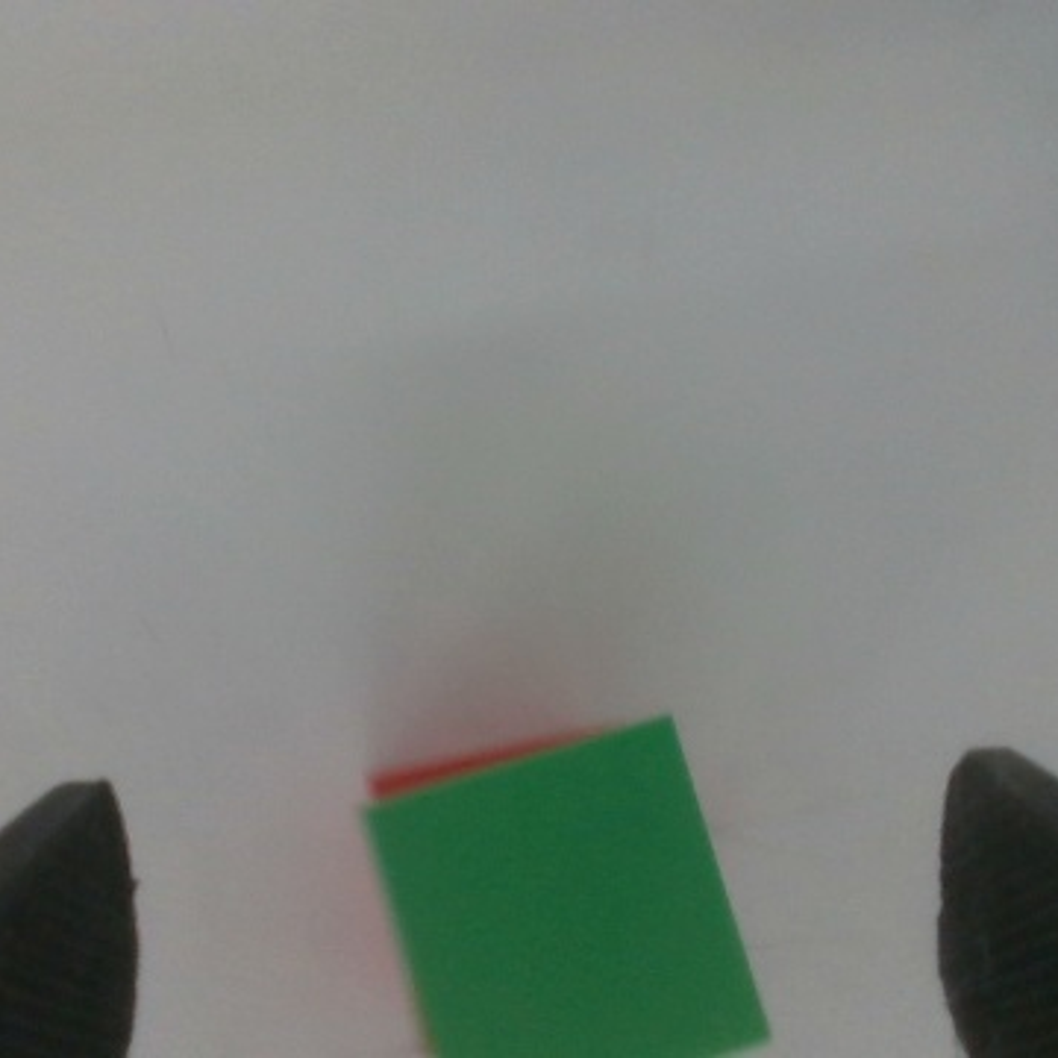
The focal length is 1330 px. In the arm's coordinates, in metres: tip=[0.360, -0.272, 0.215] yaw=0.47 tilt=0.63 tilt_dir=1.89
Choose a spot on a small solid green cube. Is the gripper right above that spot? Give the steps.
Small solid green cube: pixel (571, 938)
Spot straight below the gripper: (503, 860)
Gap right in the image ≈ 0.009 m
Gap up in the image ≈ -0.010 m
Image right, in the arm's axes = (cos(yaw), sin(yaw)) = (cos(0.47), sin(0.47)) = (0.892, 0.453)
Image up, in the arm's axes = (-sin(yaw), cos(yaw)) = (-0.453, 0.892)
Move = gap right × image right + gap up × image up = 0.009 × (0.892, 0.453) + (-0.010) × (-0.453, 0.892) = (0.013, -0.005) m
New position = tip + move = (0.360, -0.272) + (0.013, -0.005) = (0.373, -0.277) m
Distance to move = √(0.013² + (-0.005)²) = 0.014 m
Lined up (within 0.02 m)? 0.014 < 0.02, so yes
